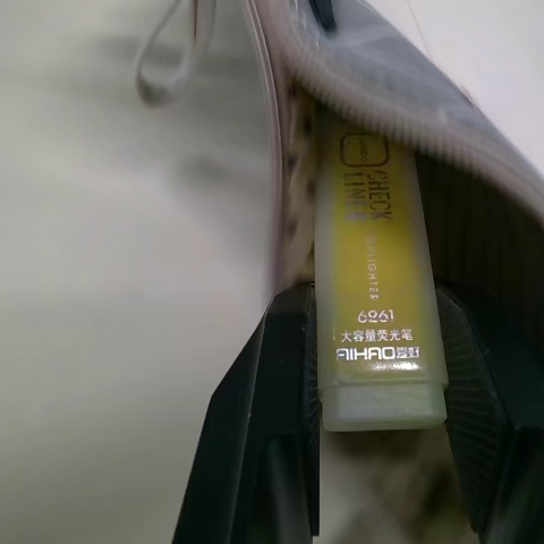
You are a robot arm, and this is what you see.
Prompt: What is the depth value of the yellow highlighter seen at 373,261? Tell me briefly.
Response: Somewhere near 8.8 cm.

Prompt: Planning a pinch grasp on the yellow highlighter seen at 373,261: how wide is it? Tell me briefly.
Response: Probably around 2.3 cm.

